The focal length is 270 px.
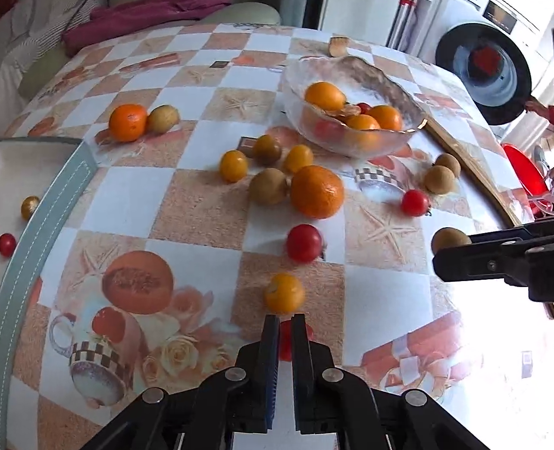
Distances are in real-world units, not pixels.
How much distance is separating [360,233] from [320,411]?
134 mm

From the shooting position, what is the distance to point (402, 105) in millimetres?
220

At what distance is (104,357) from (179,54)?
38.5 cm

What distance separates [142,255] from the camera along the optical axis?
157mm

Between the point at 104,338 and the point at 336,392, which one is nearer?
the point at 336,392

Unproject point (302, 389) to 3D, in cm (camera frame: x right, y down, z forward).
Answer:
(0.7, 4.8, 6.8)

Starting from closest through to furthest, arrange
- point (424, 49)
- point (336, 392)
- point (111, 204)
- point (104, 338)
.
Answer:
point (336, 392)
point (104, 338)
point (111, 204)
point (424, 49)

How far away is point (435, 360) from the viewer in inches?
5.25

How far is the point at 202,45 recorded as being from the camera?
333 millimetres

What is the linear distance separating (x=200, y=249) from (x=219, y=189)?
1.94 inches

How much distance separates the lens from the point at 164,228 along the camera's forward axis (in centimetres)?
16.9

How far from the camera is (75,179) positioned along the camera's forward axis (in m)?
0.167

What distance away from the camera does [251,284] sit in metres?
0.154

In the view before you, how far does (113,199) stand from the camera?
0.178m

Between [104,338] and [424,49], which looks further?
[424,49]

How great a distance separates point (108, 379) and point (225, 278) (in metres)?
0.099

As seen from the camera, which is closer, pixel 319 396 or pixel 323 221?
pixel 319 396

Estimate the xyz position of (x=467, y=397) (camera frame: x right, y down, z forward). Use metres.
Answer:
(0.132, 0.115, 0.118)

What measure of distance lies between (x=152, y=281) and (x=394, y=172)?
0.207m

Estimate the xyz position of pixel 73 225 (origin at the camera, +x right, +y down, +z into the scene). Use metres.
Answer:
(-0.159, -0.005, 0.164)

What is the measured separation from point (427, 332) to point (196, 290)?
0.492 ft

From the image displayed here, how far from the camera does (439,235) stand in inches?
5.22

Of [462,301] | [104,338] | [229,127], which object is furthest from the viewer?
[229,127]
